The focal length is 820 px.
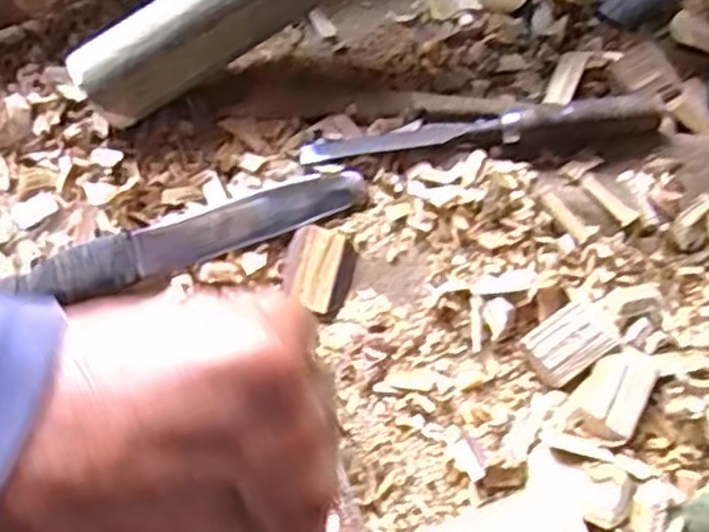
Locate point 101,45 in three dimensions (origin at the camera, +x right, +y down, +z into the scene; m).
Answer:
(-0.163, -0.143, 0.535)

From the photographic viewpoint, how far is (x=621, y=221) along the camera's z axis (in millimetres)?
536

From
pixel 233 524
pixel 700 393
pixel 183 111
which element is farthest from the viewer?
pixel 183 111

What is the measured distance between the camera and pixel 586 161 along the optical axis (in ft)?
1.811

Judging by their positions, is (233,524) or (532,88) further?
(532,88)

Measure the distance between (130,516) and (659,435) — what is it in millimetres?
399

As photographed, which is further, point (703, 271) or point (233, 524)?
point (703, 271)

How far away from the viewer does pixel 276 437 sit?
21.5 centimetres

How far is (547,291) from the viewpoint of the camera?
0.526 metres

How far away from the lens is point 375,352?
0.527 metres

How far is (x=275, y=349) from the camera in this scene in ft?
0.715

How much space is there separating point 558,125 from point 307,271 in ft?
0.637

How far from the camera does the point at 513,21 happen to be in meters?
0.598

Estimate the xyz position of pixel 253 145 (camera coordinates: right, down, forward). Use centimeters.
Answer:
(-6.9, -8.2, 56.0)

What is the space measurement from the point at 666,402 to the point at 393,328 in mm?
179

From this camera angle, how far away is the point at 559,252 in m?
0.538

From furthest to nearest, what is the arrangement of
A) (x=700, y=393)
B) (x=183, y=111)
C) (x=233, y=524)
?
(x=183, y=111) > (x=700, y=393) > (x=233, y=524)

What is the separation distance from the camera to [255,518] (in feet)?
0.708

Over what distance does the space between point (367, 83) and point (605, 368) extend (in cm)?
25.4

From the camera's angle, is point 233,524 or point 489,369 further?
point 489,369

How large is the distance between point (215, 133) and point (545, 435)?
295 mm

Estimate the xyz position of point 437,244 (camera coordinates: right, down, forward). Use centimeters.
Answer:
(5.5, -1.4, 54.3)

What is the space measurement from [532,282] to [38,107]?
1.153 feet
